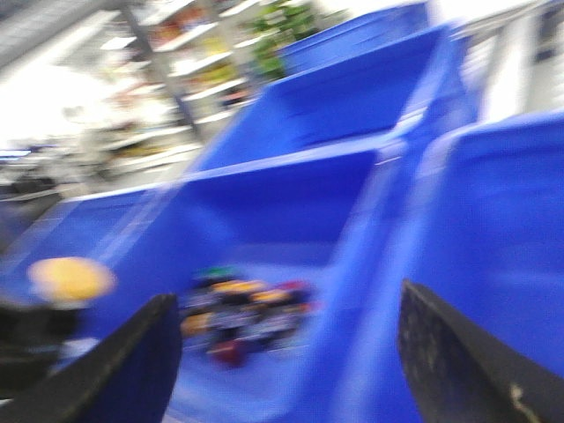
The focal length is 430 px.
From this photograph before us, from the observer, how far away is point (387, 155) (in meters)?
0.445

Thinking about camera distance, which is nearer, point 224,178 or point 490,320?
point 490,320

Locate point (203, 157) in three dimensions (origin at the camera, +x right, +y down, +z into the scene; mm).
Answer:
(-148, -81, 777)

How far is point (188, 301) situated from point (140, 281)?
0.082 m

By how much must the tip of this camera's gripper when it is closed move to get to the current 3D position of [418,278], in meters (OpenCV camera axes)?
(0.098, 0.025, 0.206)

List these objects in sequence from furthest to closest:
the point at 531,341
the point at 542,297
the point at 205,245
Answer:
1. the point at 205,245
2. the point at 542,297
3. the point at 531,341

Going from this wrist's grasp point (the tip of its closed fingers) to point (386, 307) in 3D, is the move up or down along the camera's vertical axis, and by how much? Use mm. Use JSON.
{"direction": "down", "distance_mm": 41}

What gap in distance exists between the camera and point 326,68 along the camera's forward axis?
2.658 feet

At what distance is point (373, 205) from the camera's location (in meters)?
0.395

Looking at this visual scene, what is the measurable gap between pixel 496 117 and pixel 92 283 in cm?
60.3

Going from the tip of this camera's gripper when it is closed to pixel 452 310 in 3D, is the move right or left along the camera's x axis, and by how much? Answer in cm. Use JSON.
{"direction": "right", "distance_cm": 3.6}

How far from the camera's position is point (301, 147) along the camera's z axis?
965mm

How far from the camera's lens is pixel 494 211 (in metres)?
0.452

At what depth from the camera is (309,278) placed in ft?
1.893

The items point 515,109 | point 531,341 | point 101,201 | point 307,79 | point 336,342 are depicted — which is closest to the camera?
point 336,342

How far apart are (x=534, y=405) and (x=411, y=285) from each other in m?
0.052

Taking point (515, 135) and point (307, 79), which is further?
point (307, 79)

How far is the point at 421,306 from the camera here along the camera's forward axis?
100 millimetres

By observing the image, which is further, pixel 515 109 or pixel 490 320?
pixel 515 109

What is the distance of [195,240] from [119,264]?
143 millimetres

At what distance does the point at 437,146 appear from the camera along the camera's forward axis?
409mm

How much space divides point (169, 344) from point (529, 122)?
37.6 centimetres

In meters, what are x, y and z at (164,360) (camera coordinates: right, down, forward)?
(-0.029, 0.038, 0.103)

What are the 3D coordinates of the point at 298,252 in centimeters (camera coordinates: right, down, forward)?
(2.0, 7.6, 65.2)

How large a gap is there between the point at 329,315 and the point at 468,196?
19.3cm

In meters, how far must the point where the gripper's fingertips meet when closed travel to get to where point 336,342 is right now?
0.237

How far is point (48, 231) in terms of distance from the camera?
101.7 centimetres
